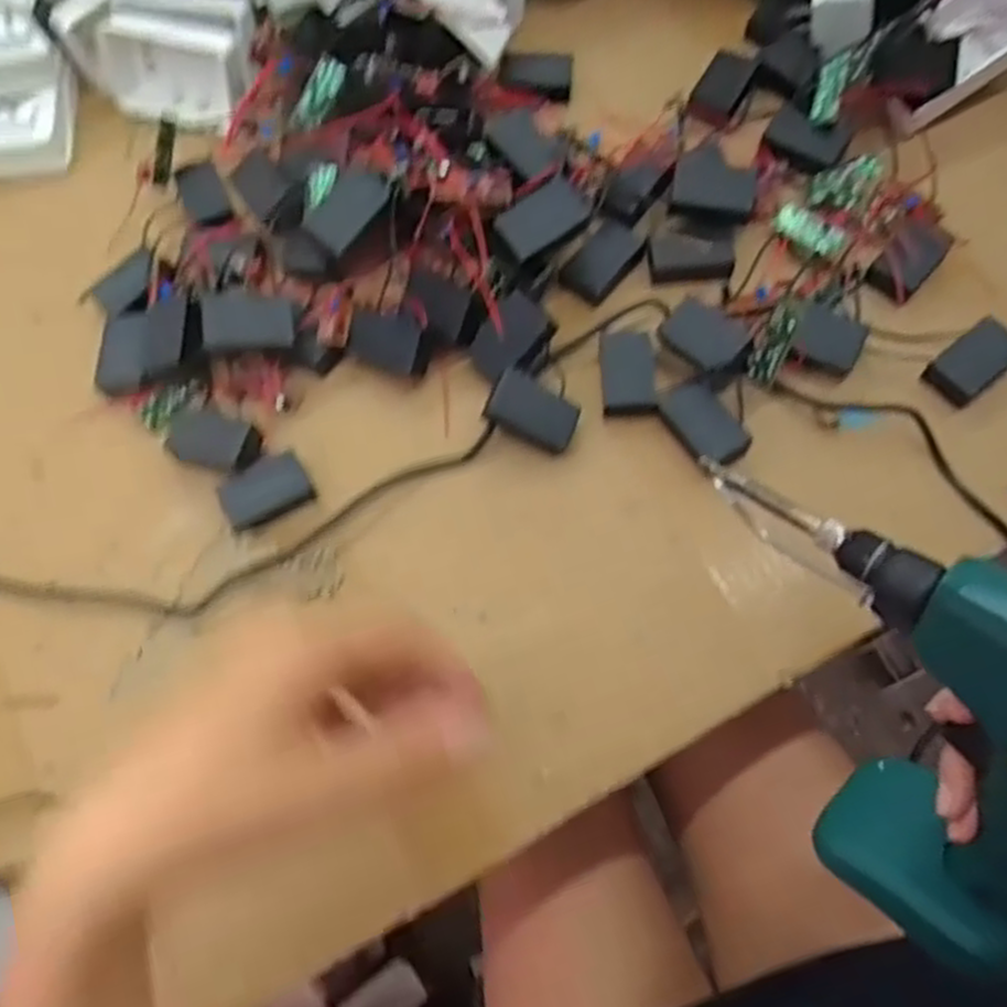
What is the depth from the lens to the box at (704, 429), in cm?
47.3
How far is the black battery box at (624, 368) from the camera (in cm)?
48.5
